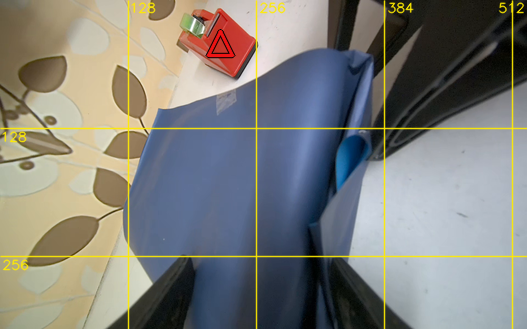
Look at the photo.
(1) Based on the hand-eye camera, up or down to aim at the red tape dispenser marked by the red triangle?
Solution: up
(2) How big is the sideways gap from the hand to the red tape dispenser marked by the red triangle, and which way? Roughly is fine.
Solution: 6 cm to the left
